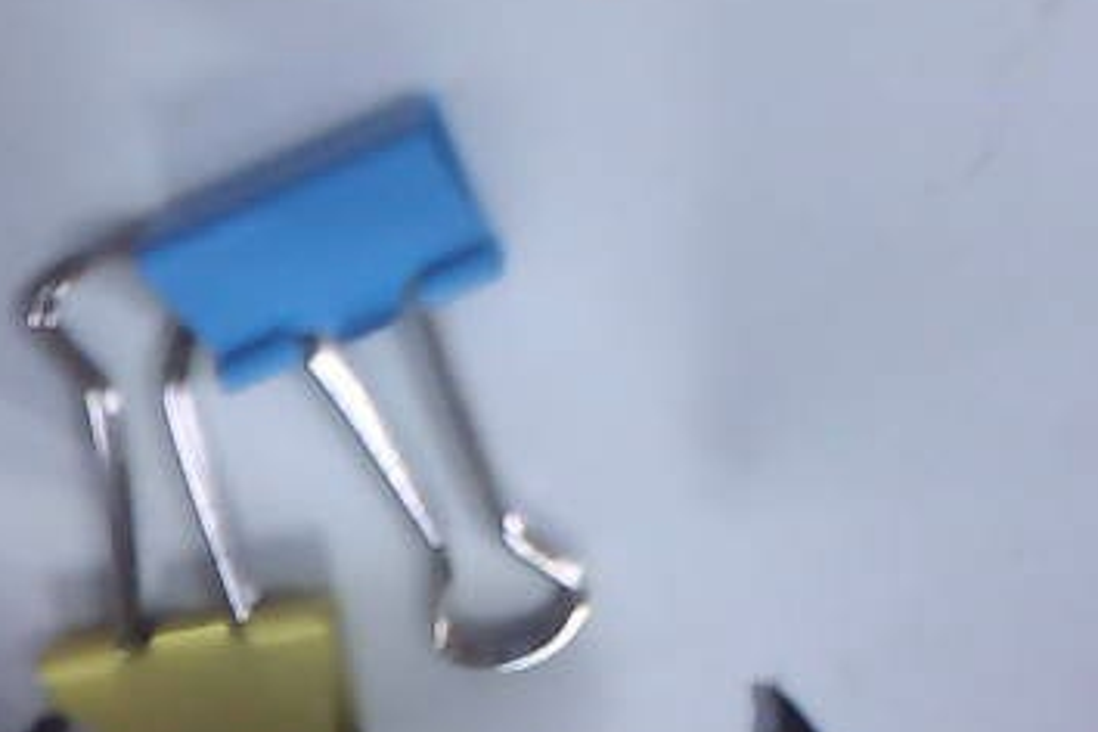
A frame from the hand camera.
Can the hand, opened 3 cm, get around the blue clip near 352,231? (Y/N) Y
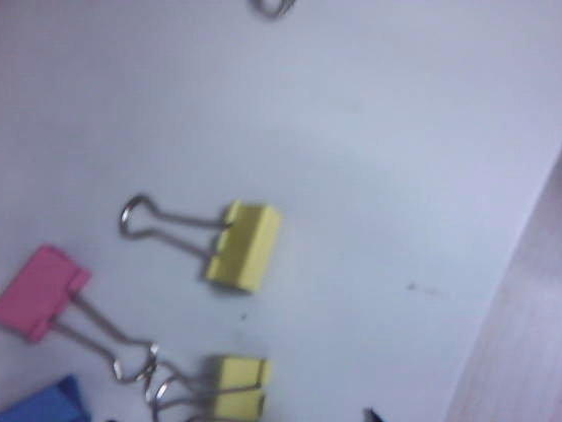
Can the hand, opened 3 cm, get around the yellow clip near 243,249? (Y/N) Y
